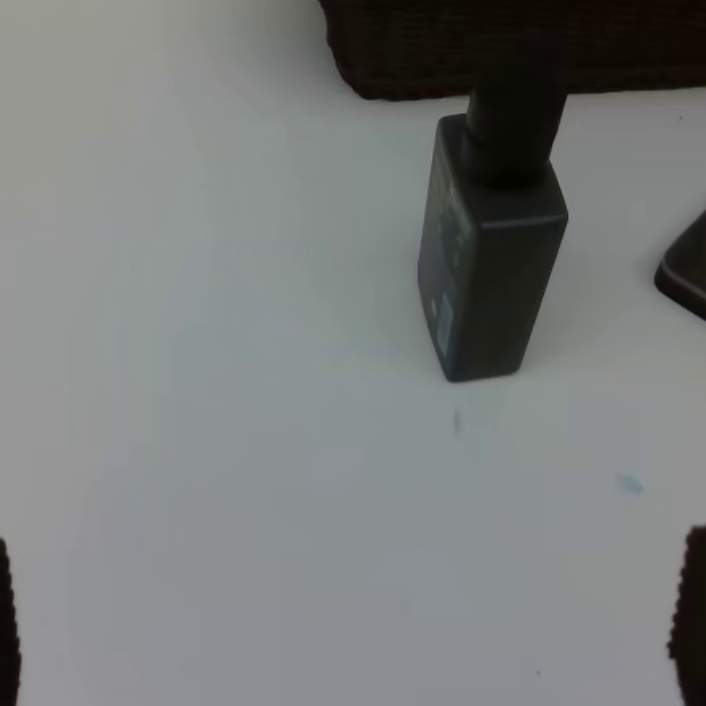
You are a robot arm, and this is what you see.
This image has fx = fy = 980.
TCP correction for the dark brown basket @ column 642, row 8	Right: 15.1 cm and up: 3.0 cm
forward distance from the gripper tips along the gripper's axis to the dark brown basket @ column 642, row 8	38.5 cm
